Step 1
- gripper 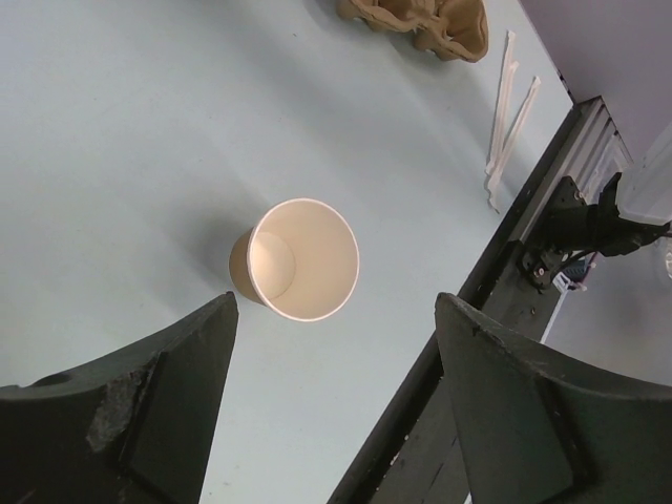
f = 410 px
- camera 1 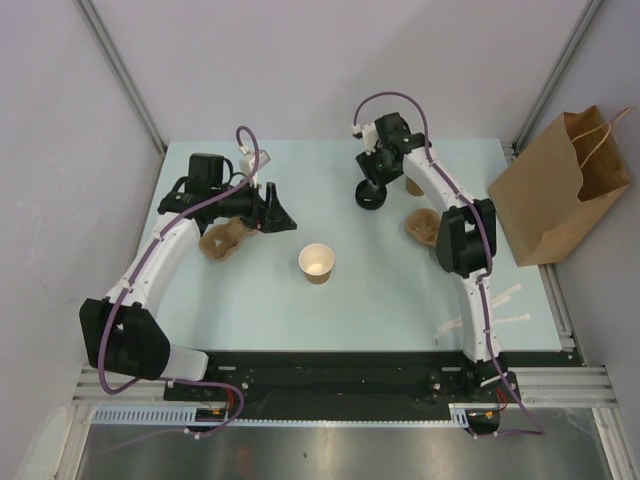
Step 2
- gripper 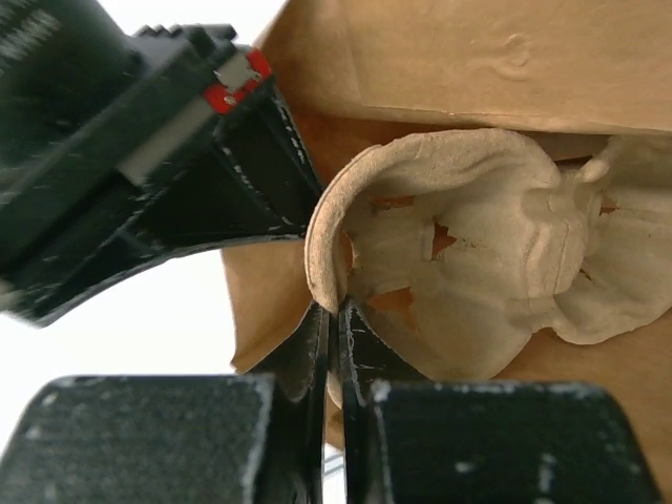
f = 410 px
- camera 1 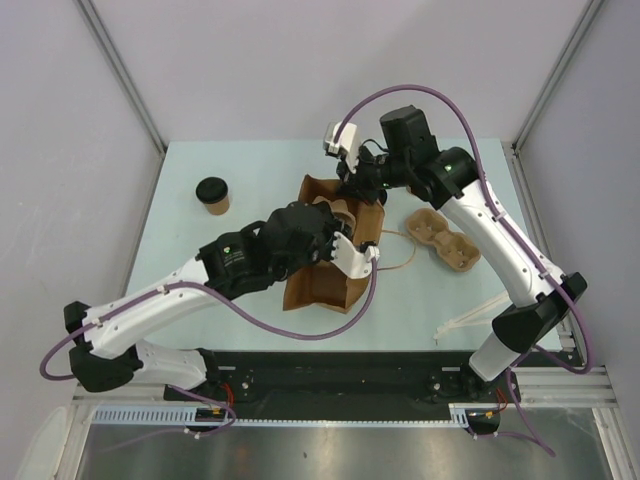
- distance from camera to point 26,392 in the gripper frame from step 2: 57.2cm.
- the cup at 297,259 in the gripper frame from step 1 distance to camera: 38.3cm.
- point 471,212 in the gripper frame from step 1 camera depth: 52.6cm.
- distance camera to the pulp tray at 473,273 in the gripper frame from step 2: 16.9cm.
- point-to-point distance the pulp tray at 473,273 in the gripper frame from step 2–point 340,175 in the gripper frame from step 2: 8.0cm.
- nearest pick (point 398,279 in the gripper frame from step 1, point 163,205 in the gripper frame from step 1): Point 163,205 in the gripper frame from step 1.
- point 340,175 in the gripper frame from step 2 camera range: 11.9cm.
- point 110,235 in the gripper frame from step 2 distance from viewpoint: 11.7cm.
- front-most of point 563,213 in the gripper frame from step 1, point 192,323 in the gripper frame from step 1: Point 192,323 in the gripper frame from step 1.
